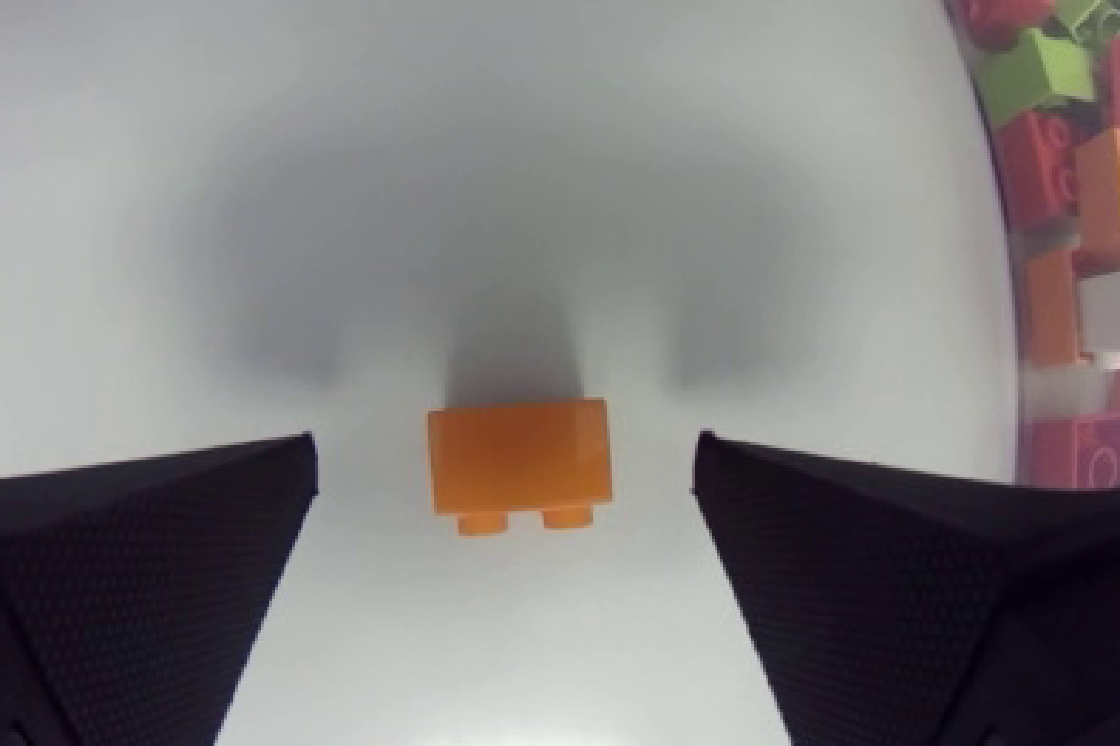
**Question:** how far away is the orange brick at column 517, row 455 from the camera in this shot
(1) 18.7 cm
(2) 11.0 cm
**Answer:** (2)

**Question:** Depth to the green brick at column 1039, row 75, please.
(1) 12.6 cm
(2) 3.0 cm
(3) 4.8 cm
(4) 7.8 cm
**Answer:** (1)

**Question:** narrower than 4 cm, the orange brick at column 517, row 455?
(1) Yes
(2) No
**Answer:** (1)

